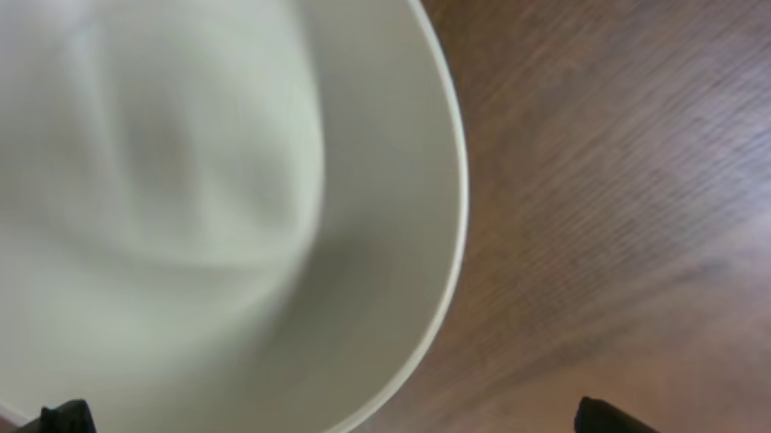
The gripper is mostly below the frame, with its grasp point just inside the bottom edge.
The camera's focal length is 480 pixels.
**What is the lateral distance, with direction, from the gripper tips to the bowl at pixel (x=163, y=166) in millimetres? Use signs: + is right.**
-60

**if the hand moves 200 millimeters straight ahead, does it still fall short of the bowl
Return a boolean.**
False

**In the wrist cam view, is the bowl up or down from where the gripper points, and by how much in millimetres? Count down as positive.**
-27

